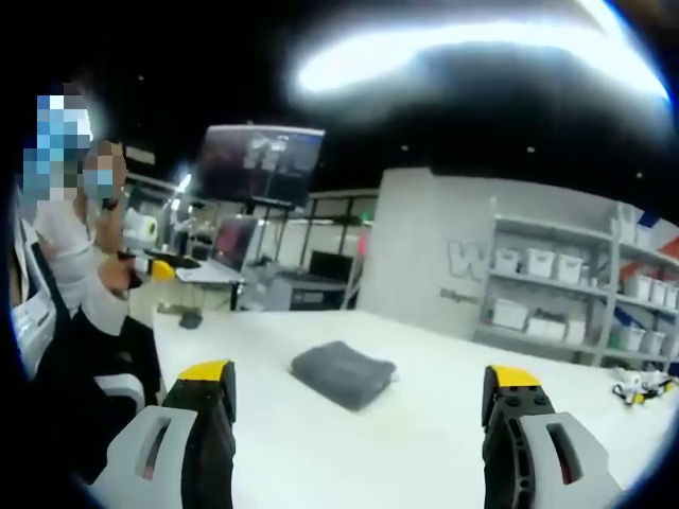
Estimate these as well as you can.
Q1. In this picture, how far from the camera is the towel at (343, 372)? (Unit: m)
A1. 0.444 meters.

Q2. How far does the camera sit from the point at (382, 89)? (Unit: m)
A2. 1.995 meters.

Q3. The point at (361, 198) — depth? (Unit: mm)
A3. 4285 millimeters.

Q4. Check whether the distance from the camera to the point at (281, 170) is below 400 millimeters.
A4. No.

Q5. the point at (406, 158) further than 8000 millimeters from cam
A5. No.

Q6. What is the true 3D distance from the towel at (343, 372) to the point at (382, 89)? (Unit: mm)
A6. 2741 millimeters.

